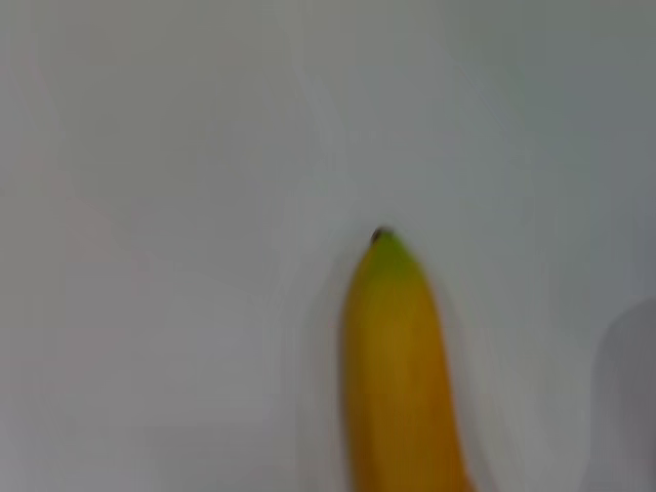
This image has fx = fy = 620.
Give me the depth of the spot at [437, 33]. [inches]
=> about 12.6 in
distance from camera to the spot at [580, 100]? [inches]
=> about 13.2 in
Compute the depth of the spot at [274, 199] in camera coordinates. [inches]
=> about 10.8 in
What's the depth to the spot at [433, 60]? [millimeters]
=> about 317 mm
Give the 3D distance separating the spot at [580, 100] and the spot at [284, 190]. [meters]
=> about 0.174 m
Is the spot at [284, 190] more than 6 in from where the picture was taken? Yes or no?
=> yes
